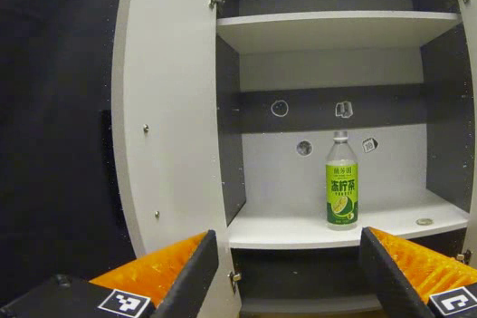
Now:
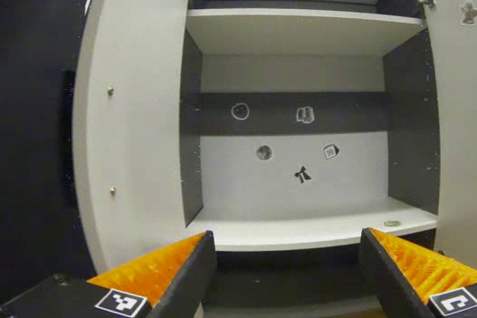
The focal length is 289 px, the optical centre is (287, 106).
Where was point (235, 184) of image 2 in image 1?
[277, 179]
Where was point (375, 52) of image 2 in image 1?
[412, 43]
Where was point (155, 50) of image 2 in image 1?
[186, 72]
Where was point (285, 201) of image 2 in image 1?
[325, 196]
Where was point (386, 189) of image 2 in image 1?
[425, 183]
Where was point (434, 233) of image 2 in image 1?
[465, 232]
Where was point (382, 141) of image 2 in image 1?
[421, 134]
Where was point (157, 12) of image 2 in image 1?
[185, 27]
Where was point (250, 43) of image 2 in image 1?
[285, 42]
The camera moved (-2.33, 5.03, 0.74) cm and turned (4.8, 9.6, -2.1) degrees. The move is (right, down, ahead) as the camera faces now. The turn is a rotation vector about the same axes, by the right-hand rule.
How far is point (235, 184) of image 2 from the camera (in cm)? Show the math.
Match in image 1: (277, 179)
Lens distortion: too large to triangulate
Depth by eye ≈ 66.0 cm
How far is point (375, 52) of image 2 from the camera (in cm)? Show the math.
Match in image 1: (412, 43)
Lens distortion: too large to triangulate
Depth by eye ≈ 70.0 cm
